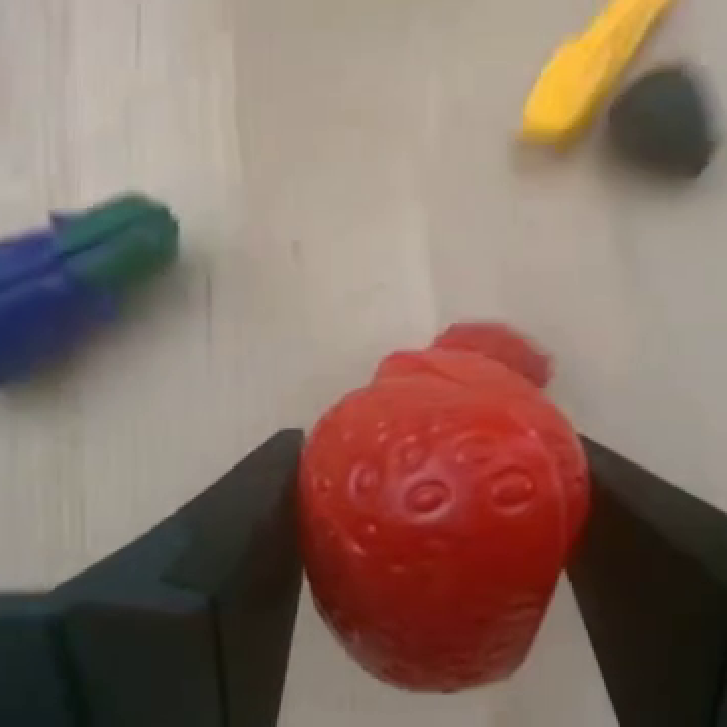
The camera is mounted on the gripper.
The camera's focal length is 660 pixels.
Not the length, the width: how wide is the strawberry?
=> Around 3.8 centimetres across.
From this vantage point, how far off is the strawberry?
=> Looks like 7.8 centimetres.
